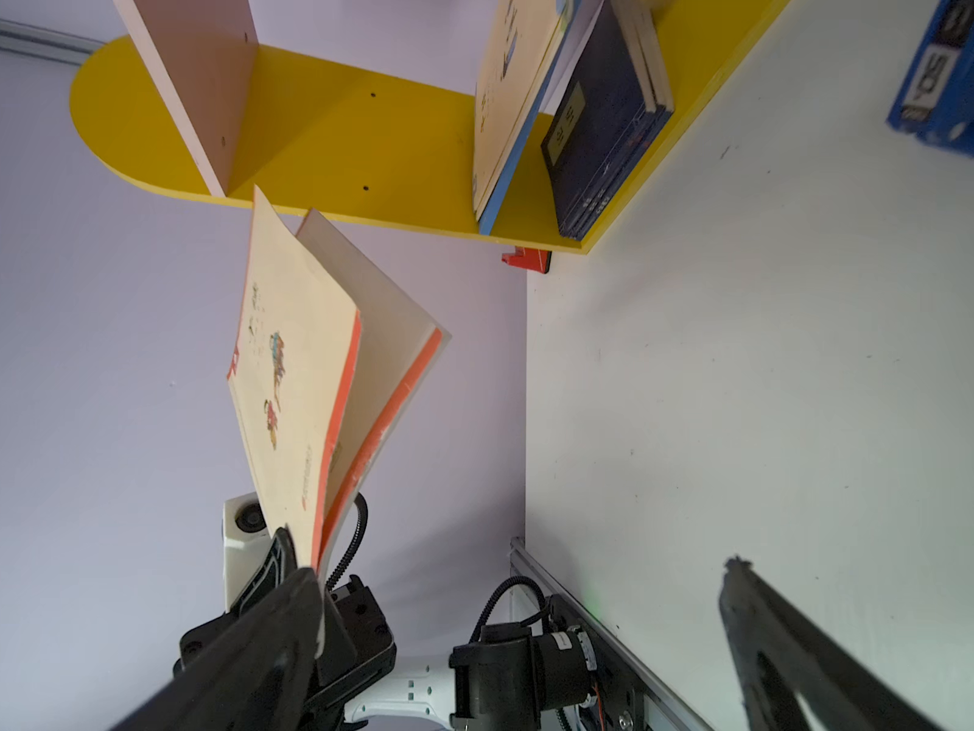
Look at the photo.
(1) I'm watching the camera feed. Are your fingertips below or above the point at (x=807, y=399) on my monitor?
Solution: Below.
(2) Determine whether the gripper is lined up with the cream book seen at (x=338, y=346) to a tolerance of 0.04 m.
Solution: Nope.
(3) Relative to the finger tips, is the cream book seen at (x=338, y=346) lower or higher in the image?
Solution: Higher.
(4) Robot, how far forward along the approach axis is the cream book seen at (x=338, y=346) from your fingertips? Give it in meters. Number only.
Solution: 0.069
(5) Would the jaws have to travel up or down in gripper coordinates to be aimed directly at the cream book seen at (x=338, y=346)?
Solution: up
